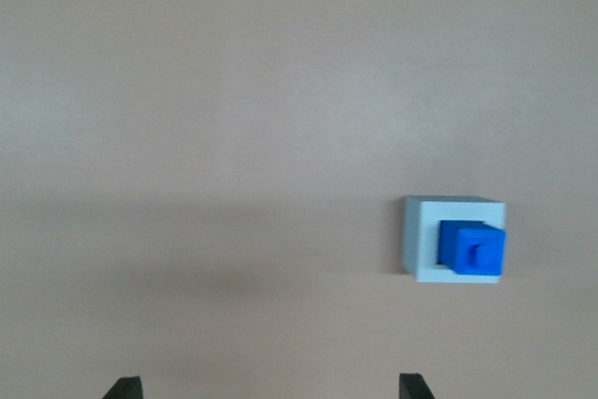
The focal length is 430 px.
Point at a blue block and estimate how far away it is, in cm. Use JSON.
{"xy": [470, 250], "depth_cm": 41.9}
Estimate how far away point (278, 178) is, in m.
0.544
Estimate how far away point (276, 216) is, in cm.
55.1
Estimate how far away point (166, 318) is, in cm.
57.3
